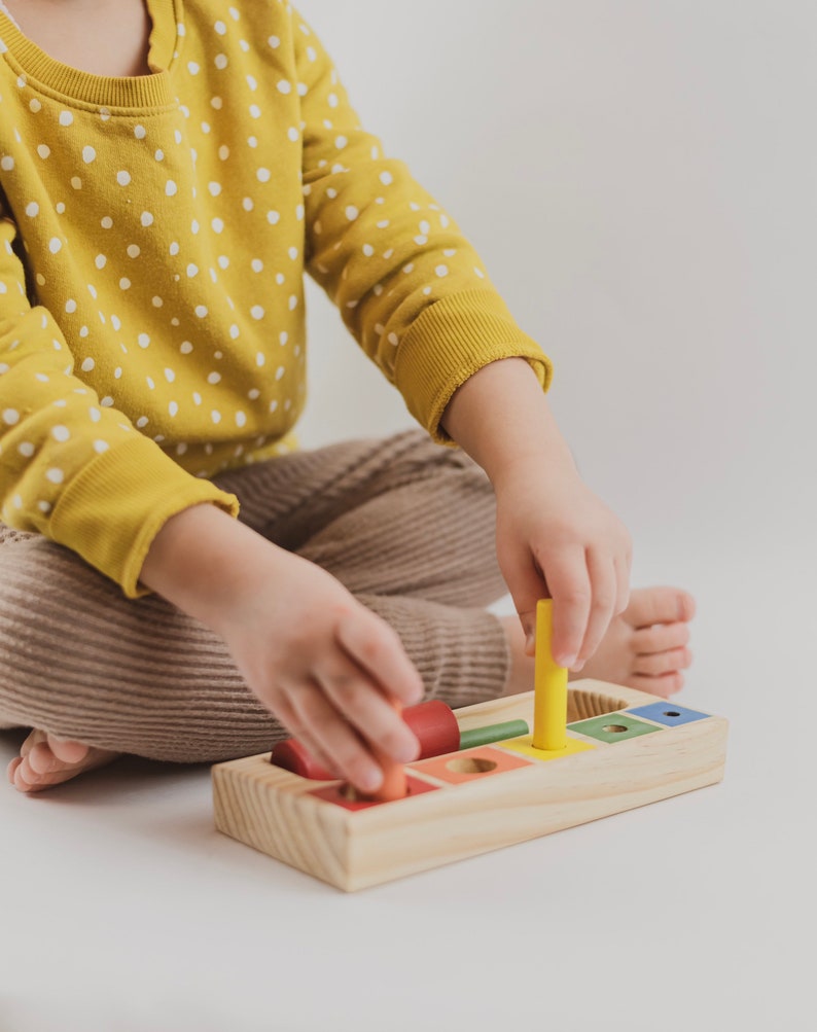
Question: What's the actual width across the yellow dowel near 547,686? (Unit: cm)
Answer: Somewhere near 1.5cm.

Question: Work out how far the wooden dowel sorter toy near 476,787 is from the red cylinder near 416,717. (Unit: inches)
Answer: Roughly 2.9in.

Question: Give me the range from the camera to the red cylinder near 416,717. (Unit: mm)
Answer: Close to 935mm.

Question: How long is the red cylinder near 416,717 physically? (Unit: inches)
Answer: I make the red cylinder near 416,717 about 3.4in.

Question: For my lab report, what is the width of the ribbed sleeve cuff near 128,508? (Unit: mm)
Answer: About 62mm, judging by the image.

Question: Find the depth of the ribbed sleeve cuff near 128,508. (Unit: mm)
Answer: About 877mm.

